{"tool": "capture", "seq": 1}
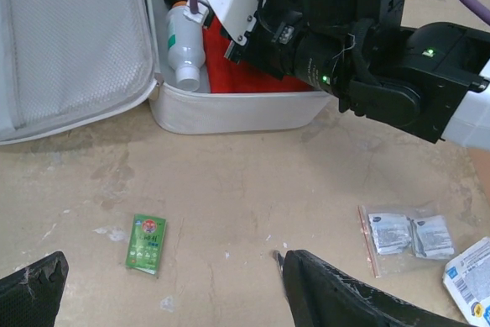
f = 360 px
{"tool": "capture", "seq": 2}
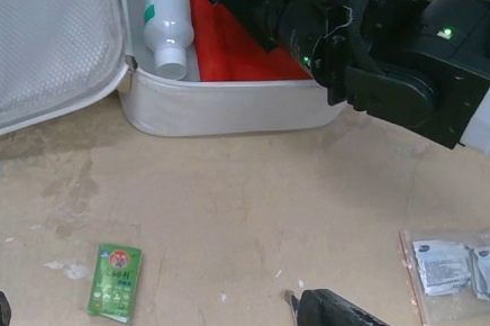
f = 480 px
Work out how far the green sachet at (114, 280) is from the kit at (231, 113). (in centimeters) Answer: 17.3 cm
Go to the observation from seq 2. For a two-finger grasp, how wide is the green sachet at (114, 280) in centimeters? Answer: 3.4 cm
